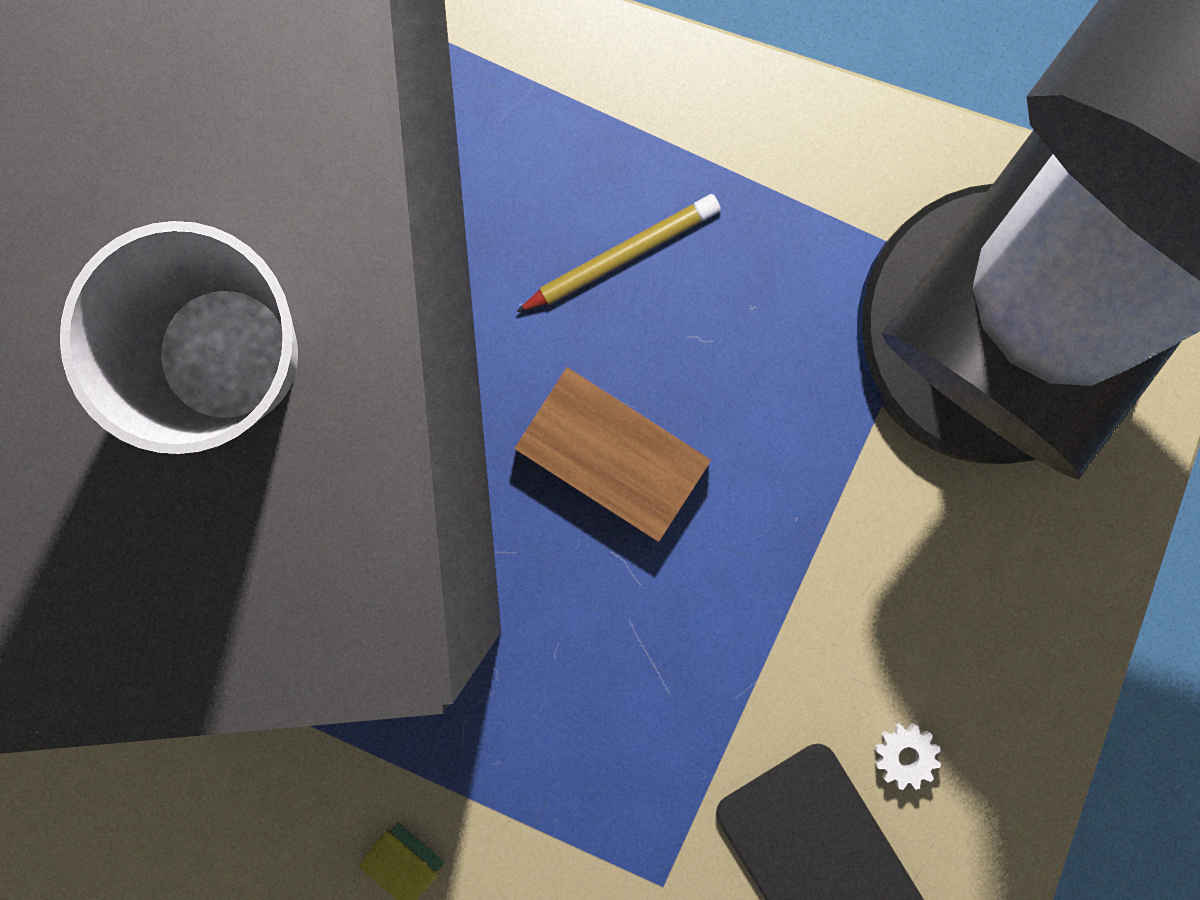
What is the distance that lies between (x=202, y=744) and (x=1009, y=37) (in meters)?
1.010

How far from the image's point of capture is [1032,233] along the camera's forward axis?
3.059 feet

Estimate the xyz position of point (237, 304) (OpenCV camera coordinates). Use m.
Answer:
(-0.124, -0.050, 0.926)

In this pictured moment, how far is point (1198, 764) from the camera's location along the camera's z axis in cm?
210.5

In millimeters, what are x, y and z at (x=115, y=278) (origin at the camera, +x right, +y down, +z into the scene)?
(-150, -53, 843)

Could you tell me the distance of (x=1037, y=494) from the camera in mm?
1389

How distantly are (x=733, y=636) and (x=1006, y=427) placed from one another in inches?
9.70

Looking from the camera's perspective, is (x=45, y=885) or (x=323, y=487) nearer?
(x=323, y=487)

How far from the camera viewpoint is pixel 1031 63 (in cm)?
211.2

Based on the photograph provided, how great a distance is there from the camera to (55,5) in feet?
3.054

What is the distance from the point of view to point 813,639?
138.8cm

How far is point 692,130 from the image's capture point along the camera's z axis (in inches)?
54.77

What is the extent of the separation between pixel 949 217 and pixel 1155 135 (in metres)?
0.794

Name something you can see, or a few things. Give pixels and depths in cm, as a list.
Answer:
- gear [917,766]: 137.2 cm
- pen [623,252]: 138.0 cm

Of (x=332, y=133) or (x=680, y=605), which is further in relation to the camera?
(x=680, y=605)

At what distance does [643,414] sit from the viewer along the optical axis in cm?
138.9

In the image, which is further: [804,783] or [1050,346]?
[804,783]

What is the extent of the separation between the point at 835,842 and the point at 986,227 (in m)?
0.367
